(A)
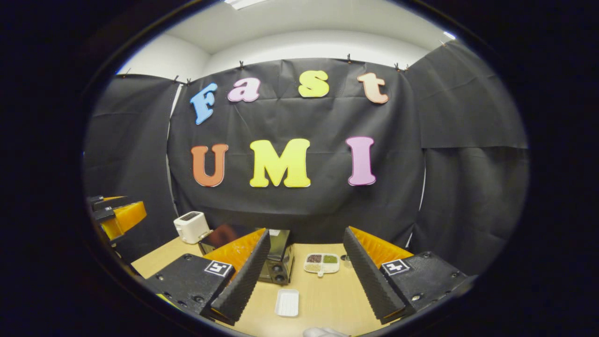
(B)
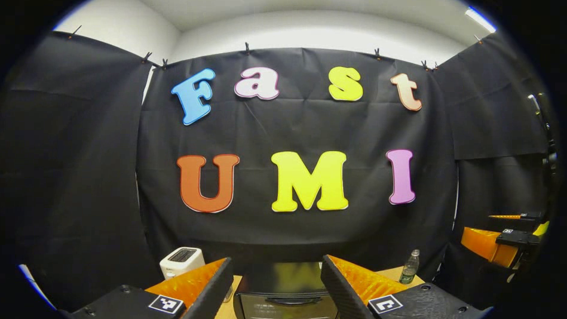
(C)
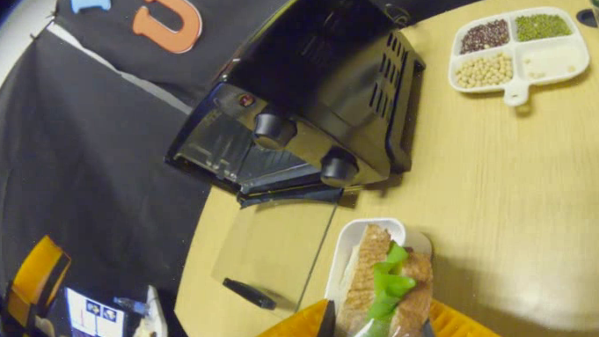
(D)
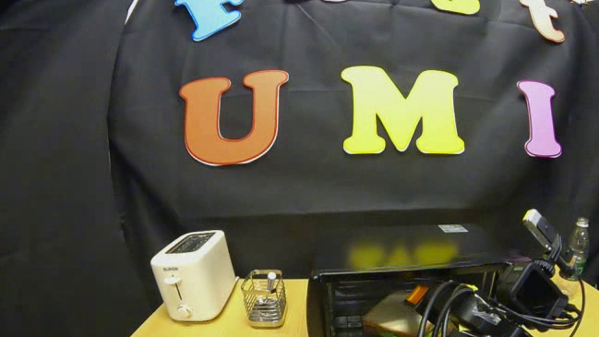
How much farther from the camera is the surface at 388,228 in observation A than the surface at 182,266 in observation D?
272 mm
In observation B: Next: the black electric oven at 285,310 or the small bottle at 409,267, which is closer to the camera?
the black electric oven
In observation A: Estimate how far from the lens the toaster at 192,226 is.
622 mm
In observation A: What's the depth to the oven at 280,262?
389 mm
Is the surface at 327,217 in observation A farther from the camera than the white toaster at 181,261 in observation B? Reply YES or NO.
YES
